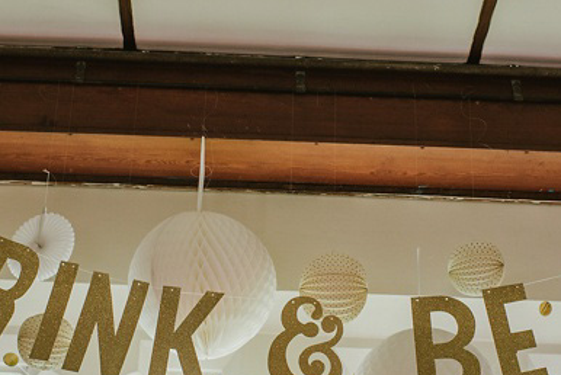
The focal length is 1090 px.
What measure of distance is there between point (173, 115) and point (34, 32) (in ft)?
1.77

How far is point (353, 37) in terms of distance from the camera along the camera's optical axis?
3.64 meters

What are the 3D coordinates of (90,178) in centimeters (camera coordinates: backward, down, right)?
(-406, -3, -70)

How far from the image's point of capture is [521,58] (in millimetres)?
3736

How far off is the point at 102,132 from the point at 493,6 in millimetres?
1371

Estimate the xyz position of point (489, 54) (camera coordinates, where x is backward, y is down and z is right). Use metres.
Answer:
(-3.72, -0.45, 0.71)

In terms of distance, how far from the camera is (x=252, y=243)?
10.3 ft

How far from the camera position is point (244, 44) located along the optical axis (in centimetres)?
372

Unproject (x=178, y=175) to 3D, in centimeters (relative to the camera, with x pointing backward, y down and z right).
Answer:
(-406, -4, -38)

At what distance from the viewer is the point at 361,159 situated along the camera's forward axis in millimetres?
3871

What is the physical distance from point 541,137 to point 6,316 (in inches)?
78.4

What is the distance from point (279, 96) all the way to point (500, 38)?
779mm

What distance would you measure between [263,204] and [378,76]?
639 mm

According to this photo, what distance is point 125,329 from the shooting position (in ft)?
8.71

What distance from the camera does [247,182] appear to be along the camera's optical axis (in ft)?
13.3

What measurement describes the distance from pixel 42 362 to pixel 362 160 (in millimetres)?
1533

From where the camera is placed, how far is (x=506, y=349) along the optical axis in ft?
8.46

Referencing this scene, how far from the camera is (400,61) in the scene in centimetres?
375
